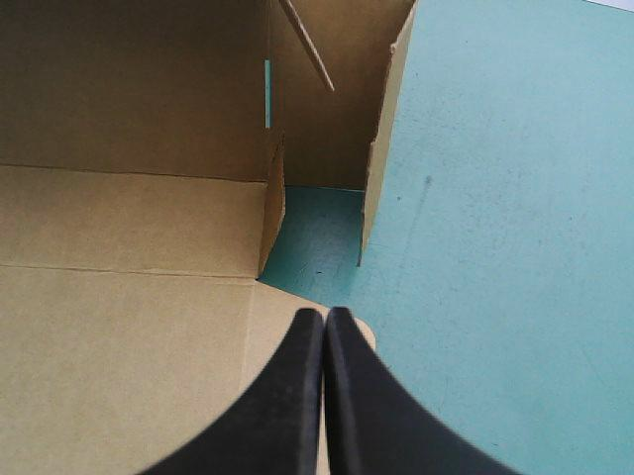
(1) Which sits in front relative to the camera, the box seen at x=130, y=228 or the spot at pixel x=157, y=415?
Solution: spot at pixel x=157, y=415
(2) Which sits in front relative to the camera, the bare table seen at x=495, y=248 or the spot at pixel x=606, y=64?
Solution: bare table seen at x=495, y=248
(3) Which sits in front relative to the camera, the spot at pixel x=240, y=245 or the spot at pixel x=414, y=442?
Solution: spot at pixel x=414, y=442
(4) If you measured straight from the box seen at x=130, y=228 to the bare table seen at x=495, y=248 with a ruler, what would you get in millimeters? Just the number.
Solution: 315
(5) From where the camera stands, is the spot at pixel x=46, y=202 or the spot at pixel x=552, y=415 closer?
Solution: spot at pixel x=552, y=415
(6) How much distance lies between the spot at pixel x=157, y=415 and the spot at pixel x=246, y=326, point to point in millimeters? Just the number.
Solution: 83
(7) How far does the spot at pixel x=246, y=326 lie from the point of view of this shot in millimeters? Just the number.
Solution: 370
